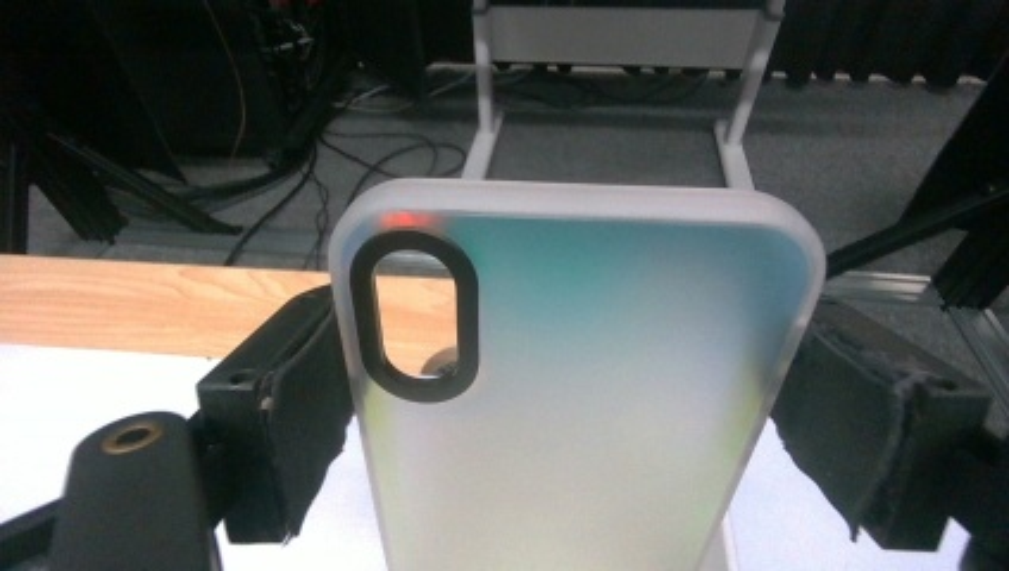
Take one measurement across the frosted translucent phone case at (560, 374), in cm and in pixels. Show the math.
Physical size ≈ 6.7 cm
Opposite edges: (348, 374), (784, 374)
Size in the image = 784 − 348 = 436 px
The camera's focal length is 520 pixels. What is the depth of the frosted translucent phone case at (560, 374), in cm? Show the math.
Distance from the camera = focal length × physical size ÷ size in the image = 520 × 6.7 ÷ 436 = 8.0 cm
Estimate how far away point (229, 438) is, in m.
0.066
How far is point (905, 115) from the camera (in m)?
1.710
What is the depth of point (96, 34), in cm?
112.4
